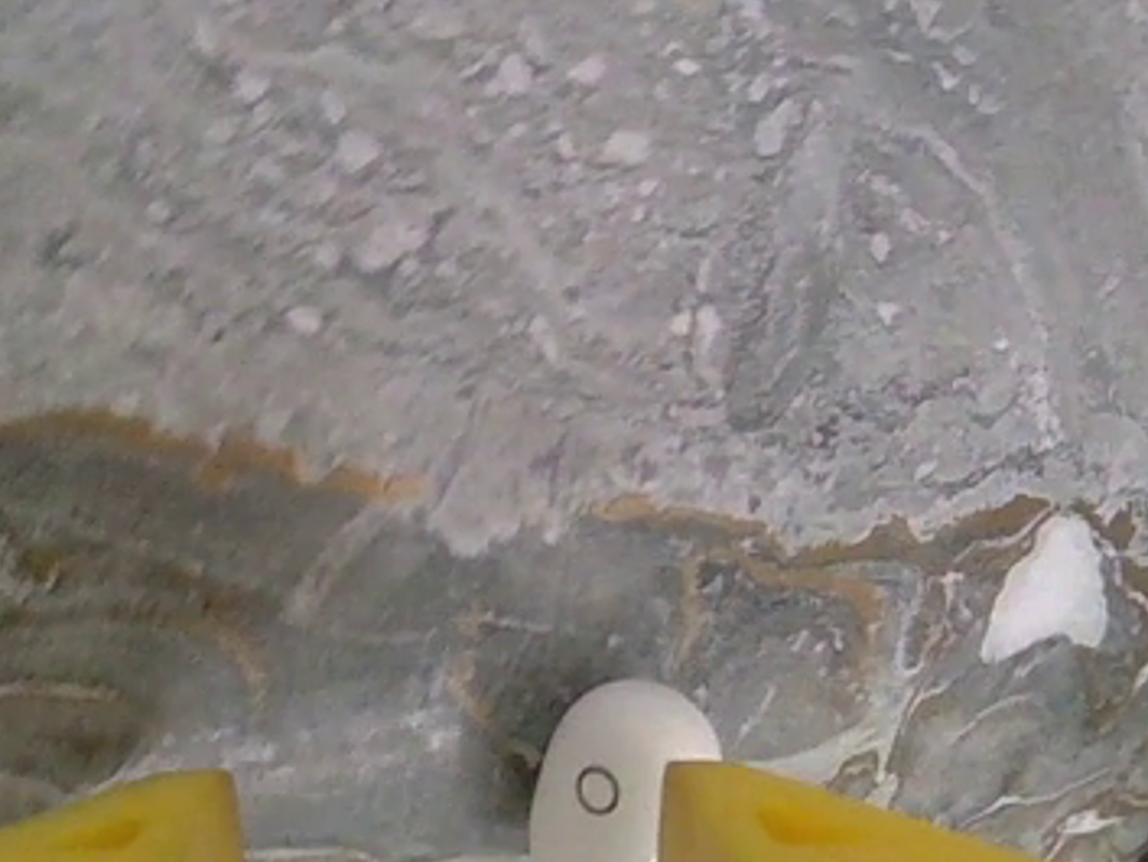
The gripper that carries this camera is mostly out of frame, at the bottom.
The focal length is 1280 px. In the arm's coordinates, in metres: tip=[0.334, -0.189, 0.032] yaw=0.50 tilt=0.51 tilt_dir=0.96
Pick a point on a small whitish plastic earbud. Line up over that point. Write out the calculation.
Small whitish plastic earbud: pixel (622, 733)
Spot straight below the gripper: (346, 719)
Error right in the picture: about 0.023 m
Error up in the picture: about -0.004 m
Picture right, in the arm's axes = (cos(yaw), sin(yaw)) = (cos(0.50), sin(0.50)) = (0.878, 0.479)
Picture up, in the arm's axes = (-sin(yaw), cos(yaw)) = (-0.479, 0.878)
Move = error right * picture right + error up * picture up = 0.023 * (0.878, 0.479) + (-0.004) * (-0.479, 0.878) = (0.022, 0.008) m
Goal = tip + move = (0.334, -0.189) + (0.022, 0.008) = (0.356, -0.181) m
Length of the move = sqrt(0.022^2 + 0.008^2) = 0.023 m
Lined up to begin with (within 0.02 m)? 0.023 >= 0.02, so no
